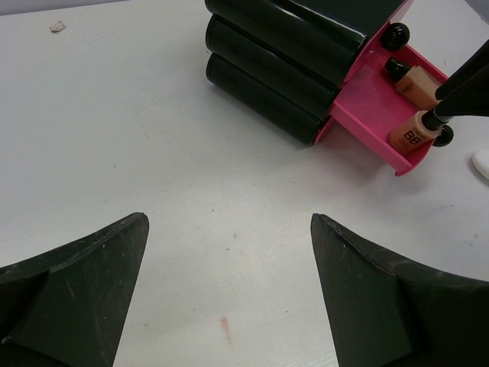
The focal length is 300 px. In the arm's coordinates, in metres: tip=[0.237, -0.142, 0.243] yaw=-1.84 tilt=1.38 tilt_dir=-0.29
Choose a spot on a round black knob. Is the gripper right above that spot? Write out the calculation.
Round black knob: at (396, 36)
Where the gripper would land: (214, 293)
Offset right in the image ≈ 0.188 m
Offset up in the image ≈ 0.252 m
Image right, in the arm's axes = (cos(yaw), sin(yaw)) = (cos(-1.84), sin(-1.84)) = (-0.266, -0.964)
Image up, in the arm's axes = (-sin(yaw), cos(yaw)) = (0.964, -0.266)
Move = offset right × image right + offset up × image up = 0.188 × (-0.266, -0.964) + 0.252 × (0.964, -0.266) = (0.193, -0.248) m
Target = tip + move = (0.237, -0.142) + (0.193, -0.248) = (0.430, -0.390) m
Distance to move = √(0.193² + (-0.248)²) = 0.314 m
Lined up (within 0.02 m)? 0.314 ≥ 0.02, so no
